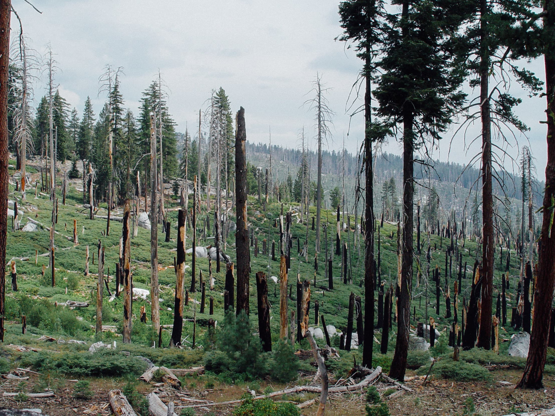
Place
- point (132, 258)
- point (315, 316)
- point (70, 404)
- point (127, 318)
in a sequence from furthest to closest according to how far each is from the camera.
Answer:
point (132, 258) → point (315, 316) → point (127, 318) → point (70, 404)

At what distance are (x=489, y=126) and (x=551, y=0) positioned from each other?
15.3 feet

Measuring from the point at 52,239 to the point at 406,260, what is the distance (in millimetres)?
25155

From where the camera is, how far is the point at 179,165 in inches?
2599

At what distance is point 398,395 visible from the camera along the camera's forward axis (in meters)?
9.47

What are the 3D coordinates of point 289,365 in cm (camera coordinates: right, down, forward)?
(30, 409, 1019)

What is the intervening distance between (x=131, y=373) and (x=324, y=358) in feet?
21.2

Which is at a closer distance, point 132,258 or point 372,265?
point 372,265

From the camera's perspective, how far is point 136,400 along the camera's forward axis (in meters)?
6.71

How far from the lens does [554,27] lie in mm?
8003

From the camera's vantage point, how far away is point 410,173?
11040 mm

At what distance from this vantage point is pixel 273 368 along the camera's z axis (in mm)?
10320

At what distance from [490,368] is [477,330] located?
975 inches

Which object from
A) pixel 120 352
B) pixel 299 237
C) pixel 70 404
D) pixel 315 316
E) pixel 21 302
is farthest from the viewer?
pixel 299 237

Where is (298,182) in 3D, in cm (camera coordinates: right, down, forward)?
(416, -516, 7861)

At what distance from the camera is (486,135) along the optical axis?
482 inches

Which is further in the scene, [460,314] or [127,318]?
[460,314]

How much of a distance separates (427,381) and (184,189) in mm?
43891

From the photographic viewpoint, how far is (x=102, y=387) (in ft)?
27.0

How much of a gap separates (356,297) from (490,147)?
65.6 ft

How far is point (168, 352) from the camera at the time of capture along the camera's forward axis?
12424 mm

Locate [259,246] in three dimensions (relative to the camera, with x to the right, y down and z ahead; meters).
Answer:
(-2.32, 4.96, 49.77)

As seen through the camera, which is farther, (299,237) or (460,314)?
(299,237)
